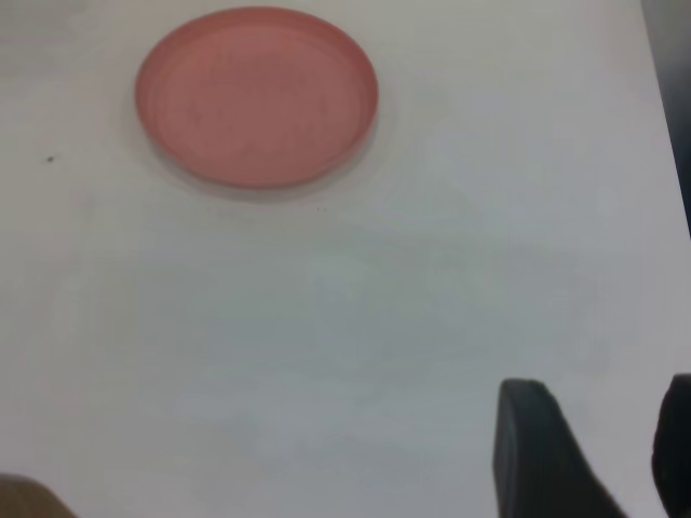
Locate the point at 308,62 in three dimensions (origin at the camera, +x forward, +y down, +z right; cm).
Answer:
(59.8, -18.4, -2.8)

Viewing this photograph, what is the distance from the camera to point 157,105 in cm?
55.8

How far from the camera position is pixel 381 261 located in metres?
0.50

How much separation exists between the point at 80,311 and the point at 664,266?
1.429ft

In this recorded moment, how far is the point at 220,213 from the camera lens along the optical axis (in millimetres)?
514

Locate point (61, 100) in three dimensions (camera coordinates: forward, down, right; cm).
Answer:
(56.3, -13.9, -23.7)

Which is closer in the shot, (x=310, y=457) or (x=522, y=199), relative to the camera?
(x=310, y=457)

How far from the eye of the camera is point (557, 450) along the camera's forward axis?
0.322ft

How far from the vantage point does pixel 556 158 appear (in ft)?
1.84

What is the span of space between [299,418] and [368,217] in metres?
0.17

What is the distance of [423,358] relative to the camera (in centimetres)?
46.0

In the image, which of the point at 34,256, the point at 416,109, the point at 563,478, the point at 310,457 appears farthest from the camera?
the point at 416,109

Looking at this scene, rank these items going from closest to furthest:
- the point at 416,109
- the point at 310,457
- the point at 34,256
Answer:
the point at 310,457 < the point at 34,256 < the point at 416,109

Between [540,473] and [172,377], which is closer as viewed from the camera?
[540,473]

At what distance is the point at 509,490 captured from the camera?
10.9 cm

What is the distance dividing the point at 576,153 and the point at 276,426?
0.34 m

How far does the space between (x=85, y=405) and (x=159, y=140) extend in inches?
8.62

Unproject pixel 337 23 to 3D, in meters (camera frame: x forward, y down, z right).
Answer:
(0.633, -0.232, -0.002)

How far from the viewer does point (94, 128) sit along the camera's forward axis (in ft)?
1.80

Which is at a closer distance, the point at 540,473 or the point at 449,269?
the point at 540,473

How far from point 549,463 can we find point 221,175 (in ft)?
1.52

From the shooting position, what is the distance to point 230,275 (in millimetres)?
486

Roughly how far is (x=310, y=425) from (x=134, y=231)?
7.95 inches
